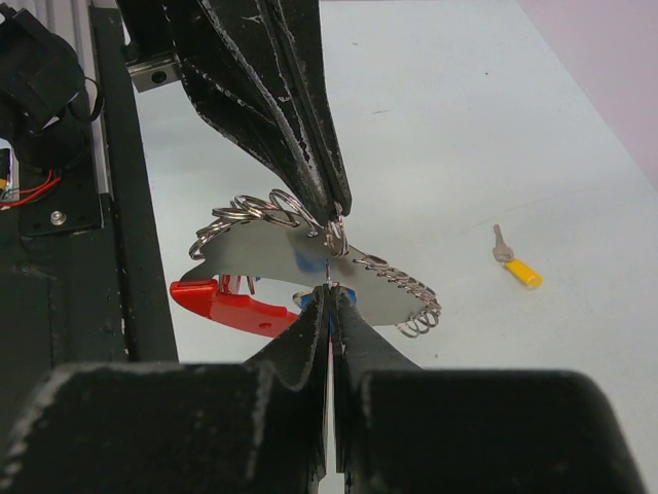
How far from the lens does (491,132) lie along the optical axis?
0.579 metres

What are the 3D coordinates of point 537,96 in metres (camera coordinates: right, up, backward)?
(0.325, 0.244, -0.636)

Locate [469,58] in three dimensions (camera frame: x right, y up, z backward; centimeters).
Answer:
(21.9, 30.9, -64.5)

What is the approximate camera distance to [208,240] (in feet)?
0.507

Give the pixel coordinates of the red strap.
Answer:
[221, 297]

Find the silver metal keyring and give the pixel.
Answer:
(335, 235)

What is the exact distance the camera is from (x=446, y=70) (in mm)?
621

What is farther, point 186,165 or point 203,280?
point 186,165

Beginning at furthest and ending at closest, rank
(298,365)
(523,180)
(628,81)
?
1. (628,81)
2. (523,180)
3. (298,365)

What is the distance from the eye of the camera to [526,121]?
603mm

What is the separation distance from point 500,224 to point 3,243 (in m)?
0.543

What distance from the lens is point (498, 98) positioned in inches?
24.22

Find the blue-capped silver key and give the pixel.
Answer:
(350, 293)

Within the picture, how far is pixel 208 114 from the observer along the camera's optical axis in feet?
0.547

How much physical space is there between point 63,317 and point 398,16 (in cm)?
64.0

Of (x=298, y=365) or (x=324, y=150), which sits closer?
(x=298, y=365)

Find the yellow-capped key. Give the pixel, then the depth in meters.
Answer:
(523, 272), 0.470 meters

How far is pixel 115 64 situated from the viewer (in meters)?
0.511

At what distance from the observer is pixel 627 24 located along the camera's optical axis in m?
0.583

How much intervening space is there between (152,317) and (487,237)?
389 mm

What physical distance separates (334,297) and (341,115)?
0.453 metres
